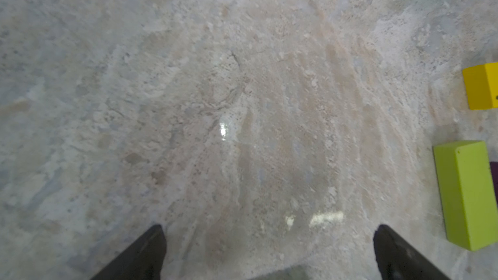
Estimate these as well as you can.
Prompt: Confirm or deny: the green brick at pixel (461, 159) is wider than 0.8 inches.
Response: yes

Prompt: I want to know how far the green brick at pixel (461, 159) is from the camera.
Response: 138 millimeters, roughly.

